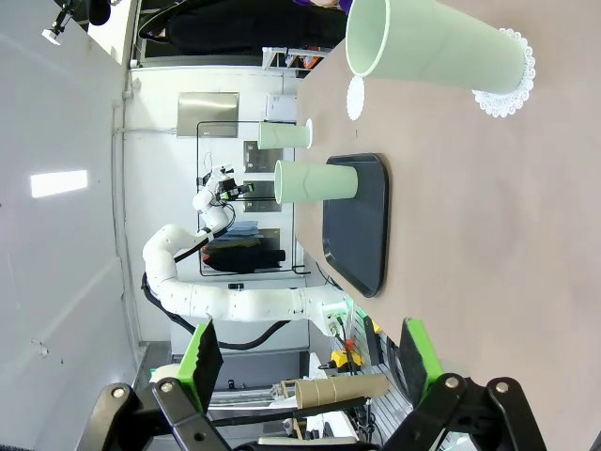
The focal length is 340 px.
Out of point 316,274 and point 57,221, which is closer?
point 57,221

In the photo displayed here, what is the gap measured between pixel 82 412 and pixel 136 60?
425.3 centimetres

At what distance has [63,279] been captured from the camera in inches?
97.62

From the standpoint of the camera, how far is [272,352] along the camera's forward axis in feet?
16.127

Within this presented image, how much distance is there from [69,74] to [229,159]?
237.3 centimetres

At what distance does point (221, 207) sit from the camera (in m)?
1.362

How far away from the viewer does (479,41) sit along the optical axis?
0.225 meters

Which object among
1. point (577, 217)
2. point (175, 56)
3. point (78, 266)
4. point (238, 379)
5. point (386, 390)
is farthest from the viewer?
point (238, 379)

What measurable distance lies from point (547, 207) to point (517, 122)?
8.8cm

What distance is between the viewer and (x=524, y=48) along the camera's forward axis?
0.793 ft

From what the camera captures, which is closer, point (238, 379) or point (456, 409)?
point (456, 409)

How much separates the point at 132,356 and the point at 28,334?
2728 mm

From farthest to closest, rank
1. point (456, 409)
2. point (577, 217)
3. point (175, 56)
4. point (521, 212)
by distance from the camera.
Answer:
point (175, 56)
point (521, 212)
point (577, 217)
point (456, 409)

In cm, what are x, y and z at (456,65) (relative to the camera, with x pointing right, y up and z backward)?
(12.6, 14.0, -23.5)

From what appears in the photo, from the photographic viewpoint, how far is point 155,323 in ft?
15.142

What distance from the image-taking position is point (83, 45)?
240.8cm

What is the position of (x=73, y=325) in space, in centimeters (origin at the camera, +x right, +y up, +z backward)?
(-213.3, -82.7, -259.6)

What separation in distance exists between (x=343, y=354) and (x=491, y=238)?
0.831m

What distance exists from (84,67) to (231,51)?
1.564 metres

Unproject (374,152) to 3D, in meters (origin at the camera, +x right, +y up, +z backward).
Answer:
(0.130, 0.153, -0.600)

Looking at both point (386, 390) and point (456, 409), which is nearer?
point (456, 409)

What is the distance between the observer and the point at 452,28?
0.214m

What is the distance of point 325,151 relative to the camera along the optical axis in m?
0.890
